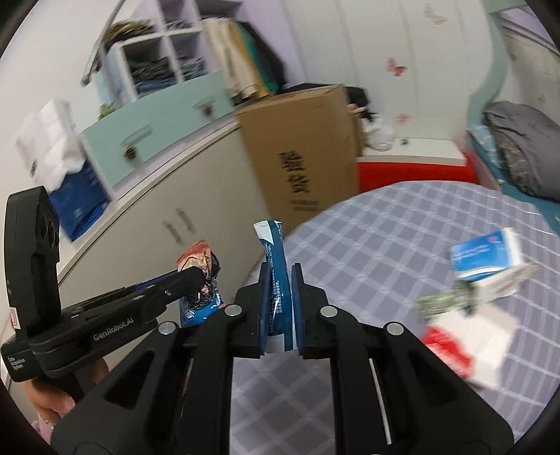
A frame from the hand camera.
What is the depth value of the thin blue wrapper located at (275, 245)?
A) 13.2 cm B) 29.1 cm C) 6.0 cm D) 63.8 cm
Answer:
A)
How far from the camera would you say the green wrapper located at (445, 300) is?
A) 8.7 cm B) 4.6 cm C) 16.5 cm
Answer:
C)
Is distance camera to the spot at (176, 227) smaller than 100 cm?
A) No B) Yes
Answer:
B)
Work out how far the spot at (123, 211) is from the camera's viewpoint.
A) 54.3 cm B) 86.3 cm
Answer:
A)
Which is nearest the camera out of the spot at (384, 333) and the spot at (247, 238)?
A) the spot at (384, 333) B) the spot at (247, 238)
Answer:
A)
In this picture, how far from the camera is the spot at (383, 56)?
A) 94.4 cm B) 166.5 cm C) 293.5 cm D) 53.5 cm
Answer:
A)
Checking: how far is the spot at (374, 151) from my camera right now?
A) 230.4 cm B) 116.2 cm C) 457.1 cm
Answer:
B)
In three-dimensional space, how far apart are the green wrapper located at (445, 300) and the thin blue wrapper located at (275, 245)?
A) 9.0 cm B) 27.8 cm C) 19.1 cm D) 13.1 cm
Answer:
C)
